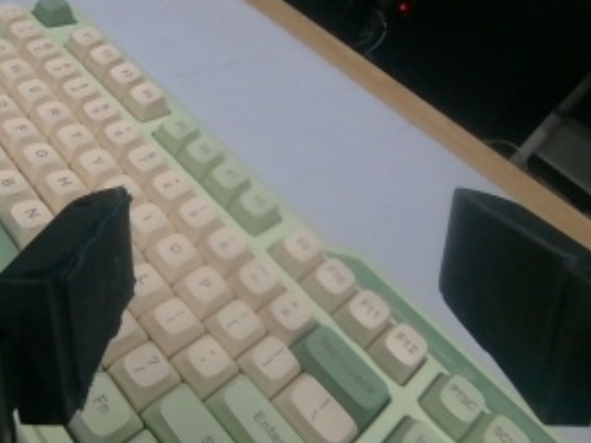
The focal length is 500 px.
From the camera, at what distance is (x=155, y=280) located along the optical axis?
18.1 cm

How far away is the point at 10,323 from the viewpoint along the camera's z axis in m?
0.065

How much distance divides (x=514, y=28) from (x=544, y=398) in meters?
1.682

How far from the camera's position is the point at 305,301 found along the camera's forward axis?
0.664ft

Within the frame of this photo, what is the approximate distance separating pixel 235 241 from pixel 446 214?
0.619 feet

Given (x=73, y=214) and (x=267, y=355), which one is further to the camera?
(x=267, y=355)

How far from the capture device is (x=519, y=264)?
3.33 inches

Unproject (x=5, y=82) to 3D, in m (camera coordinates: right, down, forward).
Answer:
(-0.141, -0.068, 0.226)

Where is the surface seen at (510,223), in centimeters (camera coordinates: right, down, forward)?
(3.6, 0.0, 8.8)

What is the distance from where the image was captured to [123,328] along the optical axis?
16.4cm

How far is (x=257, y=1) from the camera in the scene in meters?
0.496

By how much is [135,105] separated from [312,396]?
0.532 feet

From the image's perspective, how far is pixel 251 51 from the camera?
0.401m

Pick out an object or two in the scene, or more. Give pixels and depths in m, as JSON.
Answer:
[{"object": "keys", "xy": [223, 310], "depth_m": 0.183}]

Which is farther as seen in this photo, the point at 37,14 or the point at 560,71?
the point at 560,71

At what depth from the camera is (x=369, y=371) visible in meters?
0.184

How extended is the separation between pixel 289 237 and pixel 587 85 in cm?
150.3
